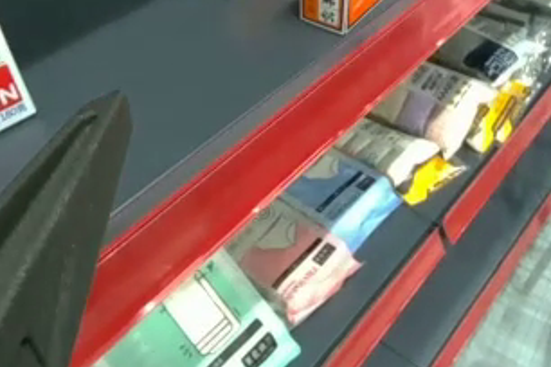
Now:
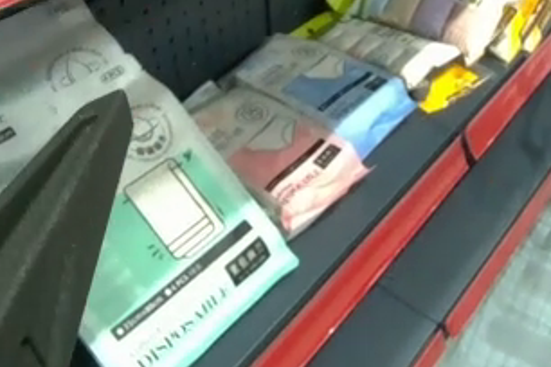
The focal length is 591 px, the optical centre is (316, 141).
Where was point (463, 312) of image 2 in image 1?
[446, 358]
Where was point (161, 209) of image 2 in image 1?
[189, 314]
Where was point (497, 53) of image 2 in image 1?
[473, 144]
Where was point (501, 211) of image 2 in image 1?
[482, 262]
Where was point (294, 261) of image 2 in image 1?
[297, 349]
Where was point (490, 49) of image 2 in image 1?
[467, 142]
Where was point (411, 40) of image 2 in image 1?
[397, 138]
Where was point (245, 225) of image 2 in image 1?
[257, 323]
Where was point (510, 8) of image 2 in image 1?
[483, 106]
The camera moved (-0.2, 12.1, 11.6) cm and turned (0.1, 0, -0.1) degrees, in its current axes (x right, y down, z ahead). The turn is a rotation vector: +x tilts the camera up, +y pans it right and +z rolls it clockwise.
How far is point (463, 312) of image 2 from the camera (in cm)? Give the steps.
In image 1: (446, 358)
Lens distortion: small
Corrected for the turn = (446, 358) rotated by (-0.1, 0, 0.1) degrees = (446, 359)
Shift in y = 359 − 312 = 47 px
Pixels from centre = 359 − 141 = 218 px
Depth = (focal length × move down − pixels from centre × move ahead) ÷ shift = (591 × 12.1 − 218 × 11.6) ÷ 47 = (7151.1 − 2528.8) ÷ 47 = 4622.3 ÷ 47 = 98.3 cm
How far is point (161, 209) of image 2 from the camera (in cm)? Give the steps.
In image 1: (189, 314)
Lens distortion: small
Corrected for the turn = (189, 314) rotated by (-0.1, 0, 0.1) degrees = (189, 315)
Shift in y = 315 − 209 = 106 px
Pixels from centre = 315 − 141 = 174 px
Depth = (focal length × move down − pixels from centre × move ahead) ÷ shift = (591 × 12.1 − 174 × 11.6) ÷ 106 = (7151.1 − 2018.4) ÷ 106 = 5132.7 ÷ 106 = 48.4 cm
